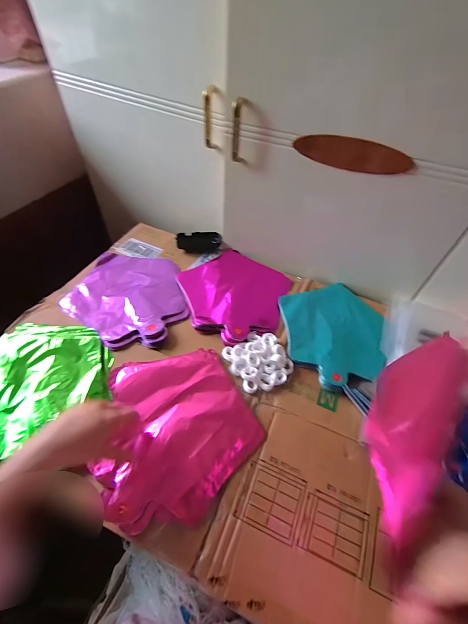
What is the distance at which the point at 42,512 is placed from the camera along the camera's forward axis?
36.9cm

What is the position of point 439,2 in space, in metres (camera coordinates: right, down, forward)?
(0.358, -0.537, 0.509)

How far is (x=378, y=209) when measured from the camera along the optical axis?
2.030 feet

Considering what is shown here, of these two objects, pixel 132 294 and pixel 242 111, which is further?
pixel 132 294

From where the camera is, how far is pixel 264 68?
1.994ft

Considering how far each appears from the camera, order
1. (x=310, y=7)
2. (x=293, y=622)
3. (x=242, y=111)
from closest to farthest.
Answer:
(x=293, y=622)
(x=242, y=111)
(x=310, y=7)

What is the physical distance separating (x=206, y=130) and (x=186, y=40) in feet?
5.837

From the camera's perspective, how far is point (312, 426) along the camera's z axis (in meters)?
0.484

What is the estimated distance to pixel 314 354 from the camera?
0.550m

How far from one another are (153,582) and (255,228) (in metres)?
0.697

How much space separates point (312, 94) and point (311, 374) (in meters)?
0.601

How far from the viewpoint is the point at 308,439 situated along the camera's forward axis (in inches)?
18.55

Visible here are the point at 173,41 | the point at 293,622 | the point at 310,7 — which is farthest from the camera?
the point at 173,41

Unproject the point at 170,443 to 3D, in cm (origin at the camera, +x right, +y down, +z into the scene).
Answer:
(-9.4, 19.6, 43.7)

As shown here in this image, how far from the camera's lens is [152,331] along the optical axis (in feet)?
1.842

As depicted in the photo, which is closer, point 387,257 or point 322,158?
point 322,158

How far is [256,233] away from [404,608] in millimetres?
653

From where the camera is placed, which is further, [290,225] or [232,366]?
[290,225]

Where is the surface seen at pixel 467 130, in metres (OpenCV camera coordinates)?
(0.418, -0.325, 0.525)

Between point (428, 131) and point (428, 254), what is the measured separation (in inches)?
9.79

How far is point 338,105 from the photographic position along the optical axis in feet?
2.118

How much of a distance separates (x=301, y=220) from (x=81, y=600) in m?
0.974

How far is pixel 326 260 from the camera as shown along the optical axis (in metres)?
0.706
